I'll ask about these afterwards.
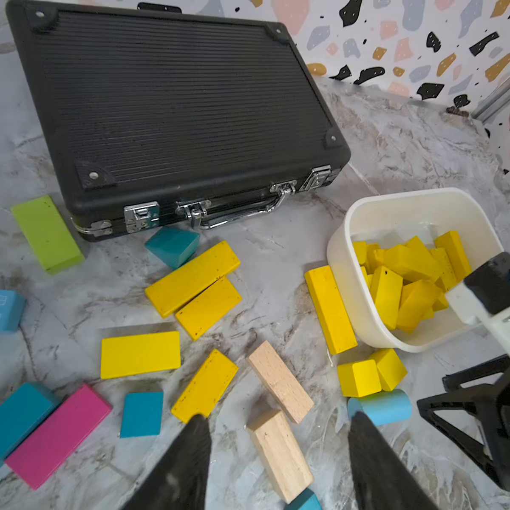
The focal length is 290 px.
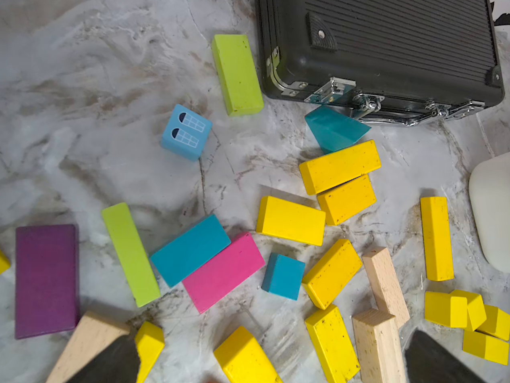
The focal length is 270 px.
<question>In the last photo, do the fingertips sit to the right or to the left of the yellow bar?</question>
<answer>Left.</answer>
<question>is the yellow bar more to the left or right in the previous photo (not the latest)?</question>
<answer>Left.</answer>
